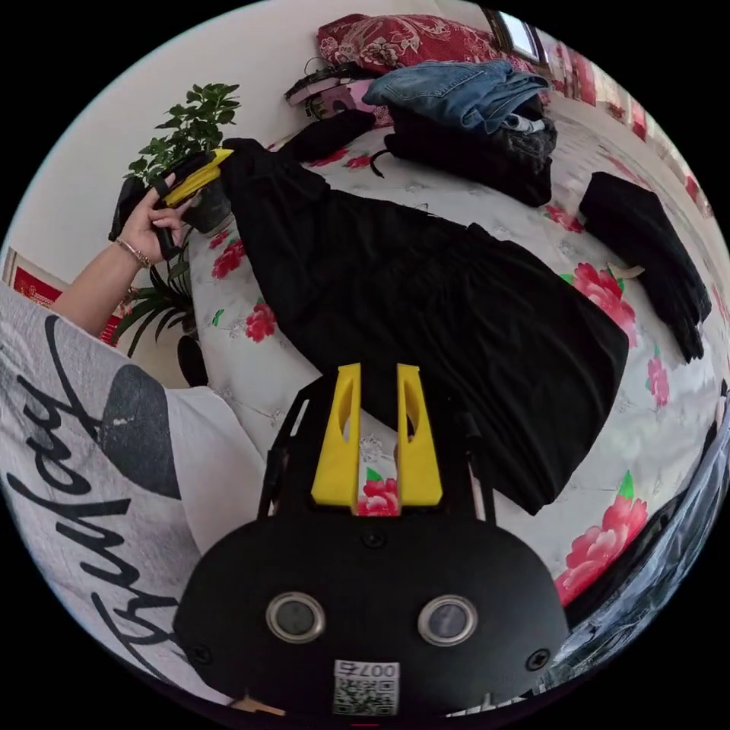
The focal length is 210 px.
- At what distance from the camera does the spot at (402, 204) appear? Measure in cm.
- Looks like 32.3 centimetres.
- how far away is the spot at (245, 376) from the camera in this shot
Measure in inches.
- About 12.5 inches.
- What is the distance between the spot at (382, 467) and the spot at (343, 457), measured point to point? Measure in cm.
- Estimated: 18.1 centimetres.
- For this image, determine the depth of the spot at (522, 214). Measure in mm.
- Close to 255 millimetres.
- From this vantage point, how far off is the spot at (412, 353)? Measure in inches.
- The spot at (412, 353) sits about 9.9 inches away.
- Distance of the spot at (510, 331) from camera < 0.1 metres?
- no
